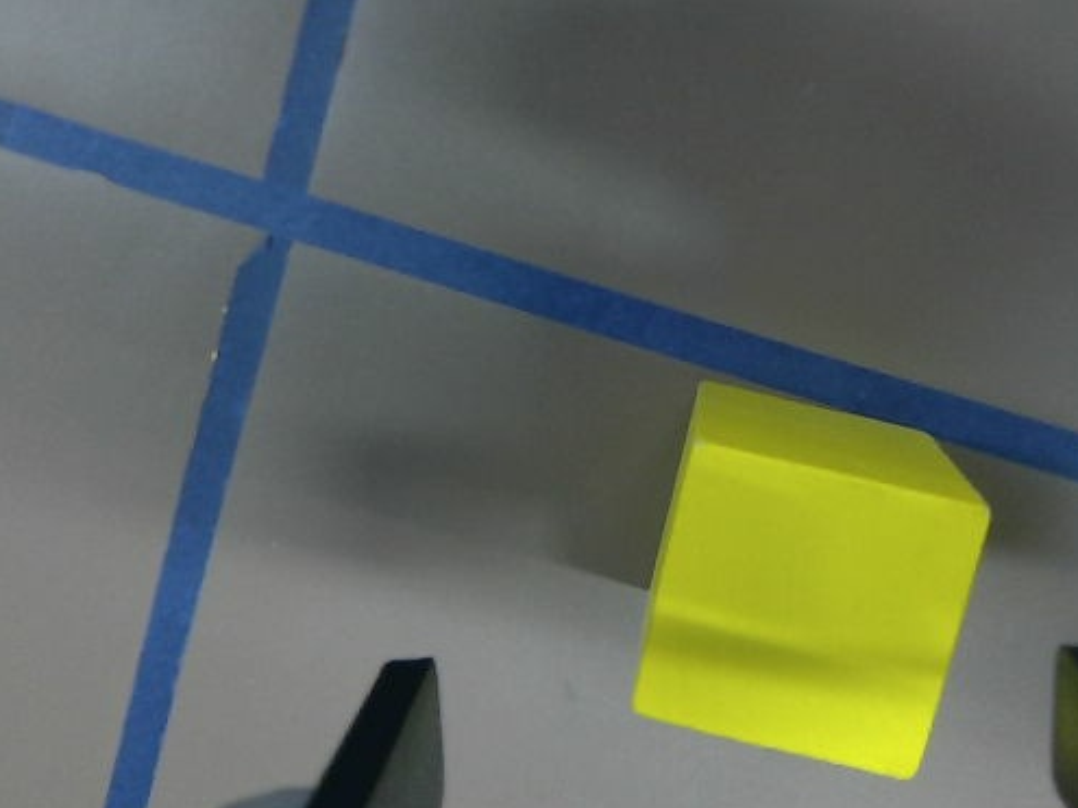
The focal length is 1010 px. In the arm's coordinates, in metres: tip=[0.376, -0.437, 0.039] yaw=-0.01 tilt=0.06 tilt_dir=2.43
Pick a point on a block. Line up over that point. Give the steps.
Block: pixel (806, 582)
Spot straight below the gripper: (739, 675)
Gap right in the picture ~ 0.010 m
Gap up in the picture ~ 0.017 m
Picture right, in the arm's axes = (cos(yaw), sin(yaw)) = (cos(-0.01), sin(-0.01)) = (1.000, -0.010)
Picture up, in the arm's axes = (-sin(yaw), cos(yaw)) = (0.010, 1.000)
Move = gap right * picture right + gap up * picture up = 0.010 * (1.000, -0.010) + 0.017 * (0.010, 1.000) = (0.010, 0.017) m
Target = tip + move = (0.376, -0.437) + (0.010, 0.017) = (0.386, -0.420) m
Distance to move = sqrt(0.010**2 + 0.017**2) = 0.01972 m
Lined up before moving (within 0.02 m)? 0.01972 < 0.02, so yes
